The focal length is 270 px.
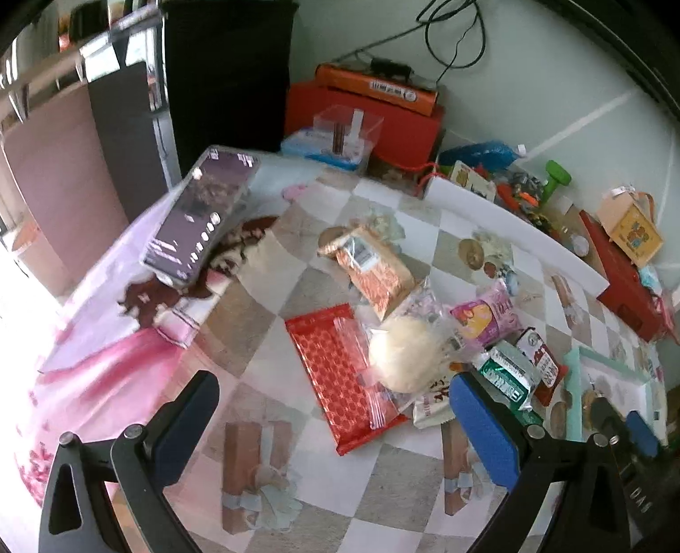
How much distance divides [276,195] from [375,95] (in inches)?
11.35

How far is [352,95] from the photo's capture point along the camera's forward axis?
17.22 inches

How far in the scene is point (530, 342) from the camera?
9.18 inches

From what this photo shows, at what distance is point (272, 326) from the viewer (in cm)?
22.4

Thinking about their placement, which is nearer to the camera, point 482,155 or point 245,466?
point 245,466

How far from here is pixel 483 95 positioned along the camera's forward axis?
467 mm

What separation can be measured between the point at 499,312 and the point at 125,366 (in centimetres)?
35.2

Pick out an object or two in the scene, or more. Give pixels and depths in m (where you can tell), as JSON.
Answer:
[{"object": "phone", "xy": [205, 216], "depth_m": 0.251}, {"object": "checked desk", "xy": [378, 501], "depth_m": 0.151}, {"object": "mint tray", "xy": [574, 390]}]

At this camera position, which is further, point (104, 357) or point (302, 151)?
point (302, 151)

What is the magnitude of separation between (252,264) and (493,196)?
459 mm

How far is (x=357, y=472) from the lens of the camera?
0.541 ft

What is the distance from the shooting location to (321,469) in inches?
6.42

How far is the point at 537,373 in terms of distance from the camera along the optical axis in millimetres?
196

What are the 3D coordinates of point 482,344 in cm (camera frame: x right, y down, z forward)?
(13.1, 6.0, 22.1)

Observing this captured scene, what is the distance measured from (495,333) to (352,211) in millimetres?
215

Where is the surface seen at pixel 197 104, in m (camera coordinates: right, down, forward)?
(-0.206, -0.259, 0.307)

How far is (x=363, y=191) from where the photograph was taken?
355 mm

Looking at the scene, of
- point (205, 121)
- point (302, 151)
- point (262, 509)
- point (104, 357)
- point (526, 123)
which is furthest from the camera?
point (526, 123)
